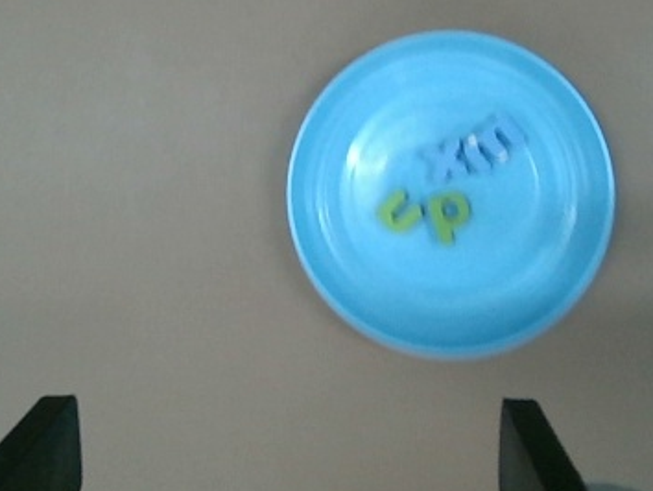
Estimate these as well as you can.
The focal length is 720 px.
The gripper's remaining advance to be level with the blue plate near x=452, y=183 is 11.7 inches.
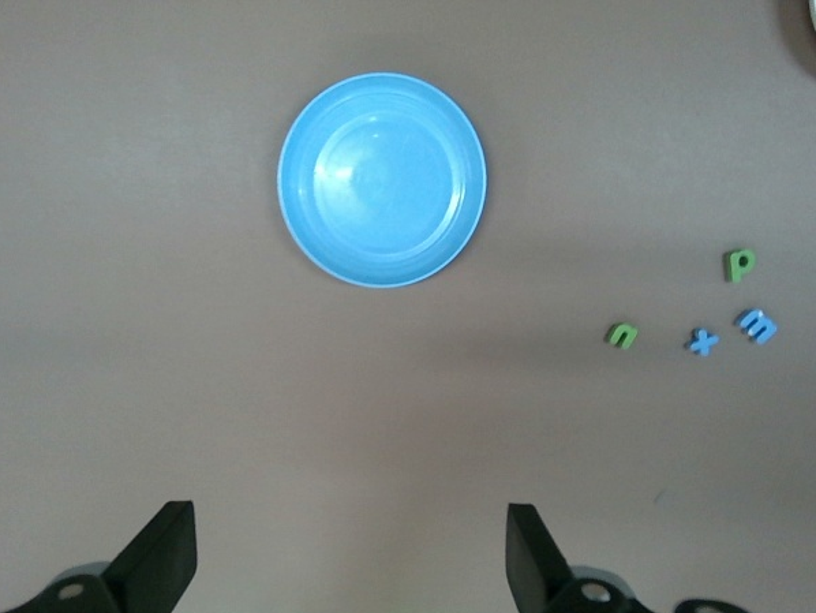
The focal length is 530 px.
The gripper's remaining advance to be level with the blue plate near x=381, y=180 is 14.8 inches.
